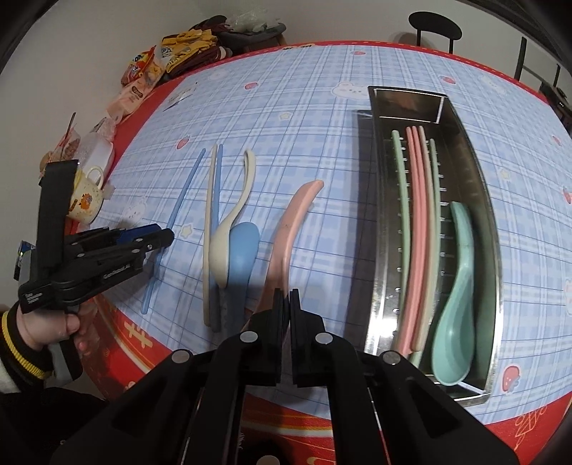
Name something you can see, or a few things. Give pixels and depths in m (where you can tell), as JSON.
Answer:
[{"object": "pink spoon", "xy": [289, 221], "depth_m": 0.142}, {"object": "teal spoon", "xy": [455, 304], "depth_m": 0.117}, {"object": "steel tray", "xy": [489, 250]}]

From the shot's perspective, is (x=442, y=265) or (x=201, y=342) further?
(x=201, y=342)

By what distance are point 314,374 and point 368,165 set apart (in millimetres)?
188

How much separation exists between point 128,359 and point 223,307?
0.162 m

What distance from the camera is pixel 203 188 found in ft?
0.802

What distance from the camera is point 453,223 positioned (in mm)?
149

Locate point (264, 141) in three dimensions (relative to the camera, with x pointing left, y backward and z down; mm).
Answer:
(24, -247, -117)

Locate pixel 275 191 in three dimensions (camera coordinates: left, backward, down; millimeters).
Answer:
(9, -213, -46)

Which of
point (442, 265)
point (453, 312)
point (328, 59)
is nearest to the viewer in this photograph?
point (453, 312)

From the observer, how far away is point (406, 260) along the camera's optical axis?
0.482ft

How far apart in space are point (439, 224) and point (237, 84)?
0.407 metres

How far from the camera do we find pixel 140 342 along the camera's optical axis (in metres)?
0.190

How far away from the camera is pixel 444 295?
0.131 metres

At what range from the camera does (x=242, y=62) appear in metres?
0.402

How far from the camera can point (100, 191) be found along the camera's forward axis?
0.329 m

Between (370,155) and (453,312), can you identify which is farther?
(370,155)

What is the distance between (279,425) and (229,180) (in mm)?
247

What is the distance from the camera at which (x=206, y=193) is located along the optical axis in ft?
0.790
